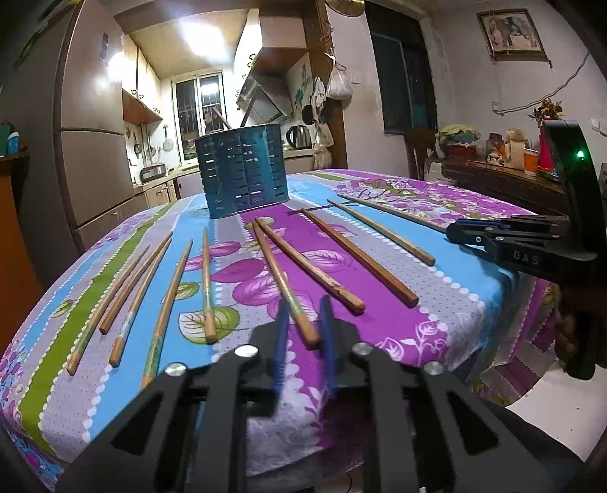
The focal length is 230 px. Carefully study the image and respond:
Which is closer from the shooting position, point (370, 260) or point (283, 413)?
point (283, 413)

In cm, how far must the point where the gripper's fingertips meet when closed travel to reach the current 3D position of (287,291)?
1.8

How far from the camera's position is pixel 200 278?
0.581ft

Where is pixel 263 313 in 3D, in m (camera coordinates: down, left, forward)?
(0.035, 0.024, 0.130)

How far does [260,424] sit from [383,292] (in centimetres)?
9.6

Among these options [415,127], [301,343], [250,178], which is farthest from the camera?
[415,127]

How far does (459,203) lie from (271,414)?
1.068 feet

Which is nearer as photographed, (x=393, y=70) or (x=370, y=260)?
(x=370, y=260)

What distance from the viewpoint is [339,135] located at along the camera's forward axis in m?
1.307

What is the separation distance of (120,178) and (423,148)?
6.531 ft

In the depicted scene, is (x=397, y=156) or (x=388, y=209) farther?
(x=397, y=156)

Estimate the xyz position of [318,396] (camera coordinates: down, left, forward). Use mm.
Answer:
(55, -5, 78)

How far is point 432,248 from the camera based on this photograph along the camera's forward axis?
0.553 feet

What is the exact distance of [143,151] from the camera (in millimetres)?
2340

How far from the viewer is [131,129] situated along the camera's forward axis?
6.322 feet

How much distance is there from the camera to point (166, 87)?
220.0cm

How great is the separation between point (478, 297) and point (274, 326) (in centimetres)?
11.7

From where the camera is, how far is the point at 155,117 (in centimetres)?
214.5

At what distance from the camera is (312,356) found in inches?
3.76

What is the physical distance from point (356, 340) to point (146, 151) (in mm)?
3440

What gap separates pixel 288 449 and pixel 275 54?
1964 millimetres

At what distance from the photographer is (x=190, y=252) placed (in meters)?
0.230

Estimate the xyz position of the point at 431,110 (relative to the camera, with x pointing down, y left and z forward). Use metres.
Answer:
(-1.231, -1.092, 1.532)

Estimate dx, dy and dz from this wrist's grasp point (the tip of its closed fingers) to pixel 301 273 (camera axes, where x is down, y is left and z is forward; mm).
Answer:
(-21, 2, 34)

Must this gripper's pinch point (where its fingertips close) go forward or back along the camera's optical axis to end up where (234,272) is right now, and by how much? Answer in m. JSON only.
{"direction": "forward", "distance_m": 0.050}

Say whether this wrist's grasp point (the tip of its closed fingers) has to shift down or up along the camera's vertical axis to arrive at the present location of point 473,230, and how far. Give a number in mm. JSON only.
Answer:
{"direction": "up", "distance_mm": 54}

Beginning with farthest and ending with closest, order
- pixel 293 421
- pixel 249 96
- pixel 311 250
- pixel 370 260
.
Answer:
pixel 249 96 > pixel 311 250 > pixel 370 260 > pixel 293 421
